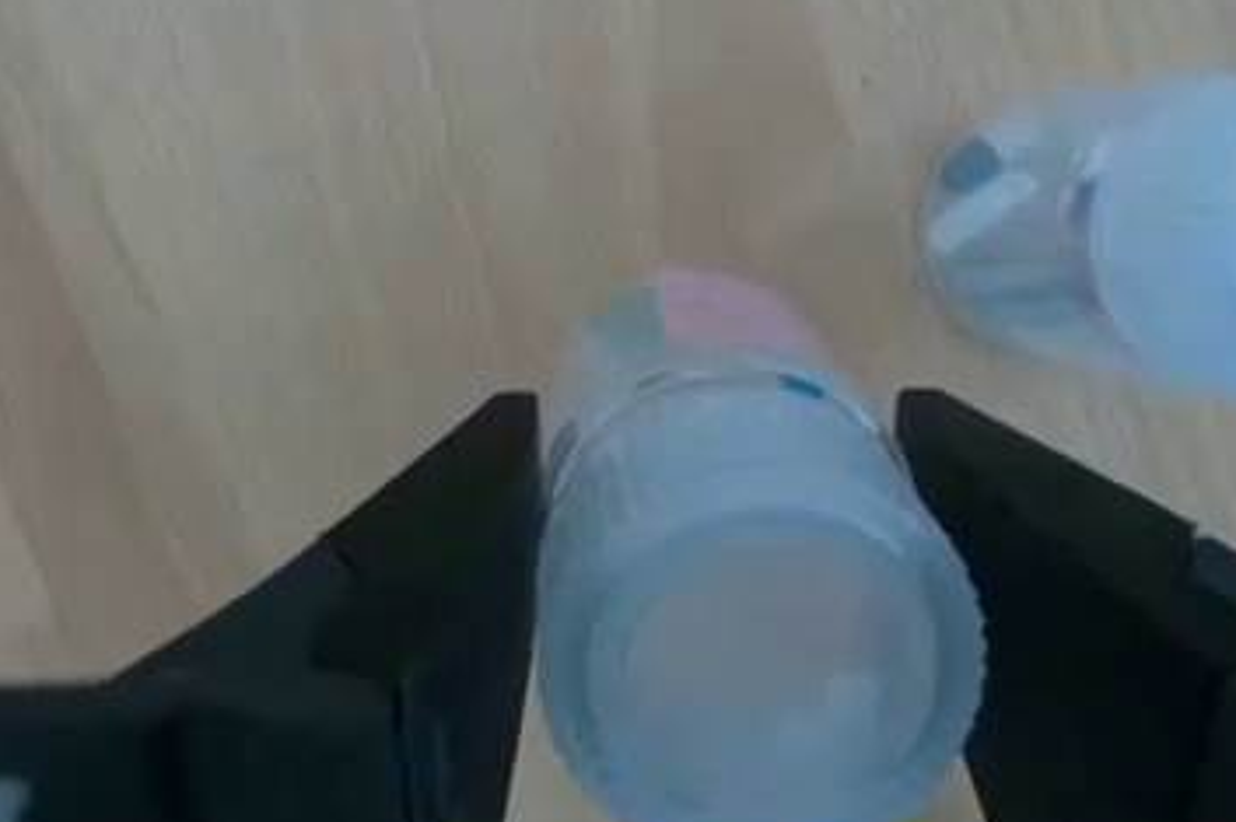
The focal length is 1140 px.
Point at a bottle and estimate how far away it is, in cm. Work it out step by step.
Location: (761, 617)
Endpoints: (542, 687), (904, 475)
Span in pixels = √((904 − 542)² + (687 − 475)²) = 420 px
True span ≈ 3.0 cm
Distance = focal length × true span / span in pixels = 1140 × 3.0 / 420 = 8.1 cm
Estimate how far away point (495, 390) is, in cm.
15.1
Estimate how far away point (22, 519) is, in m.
0.189
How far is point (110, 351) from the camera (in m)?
0.147
